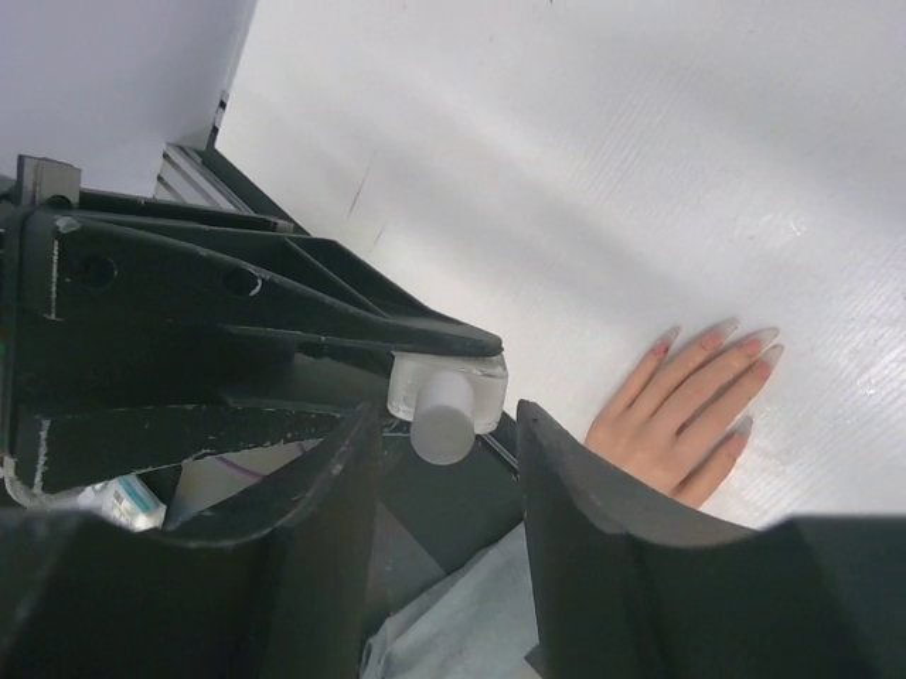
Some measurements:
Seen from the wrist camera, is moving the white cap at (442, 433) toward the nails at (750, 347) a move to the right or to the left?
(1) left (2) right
(2)
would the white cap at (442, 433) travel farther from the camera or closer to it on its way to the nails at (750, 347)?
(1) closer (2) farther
(2)
